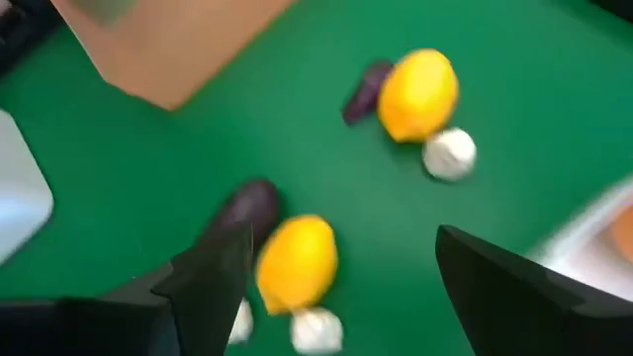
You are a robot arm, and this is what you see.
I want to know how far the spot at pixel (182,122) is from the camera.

approximately 12.3 inches

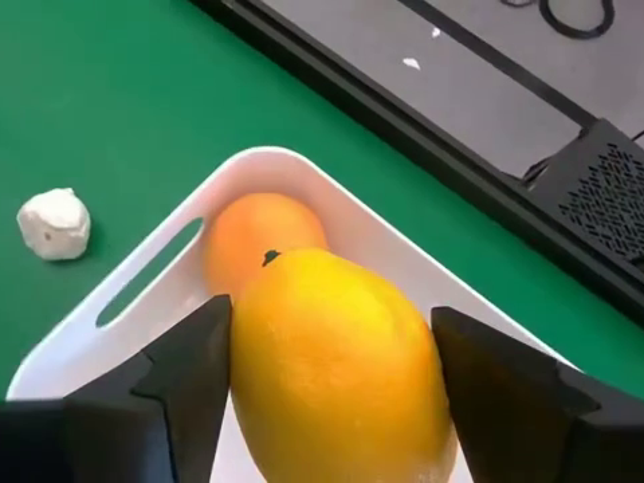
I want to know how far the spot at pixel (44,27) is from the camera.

approximately 10.2 inches

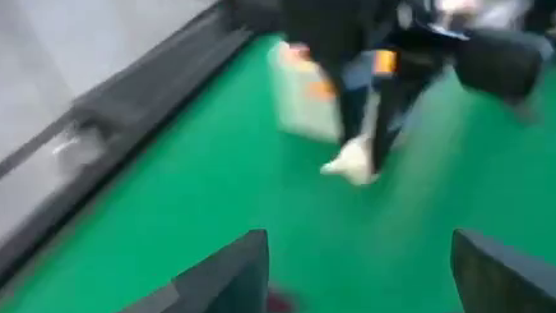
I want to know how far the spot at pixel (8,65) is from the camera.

approximately 92.3 inches

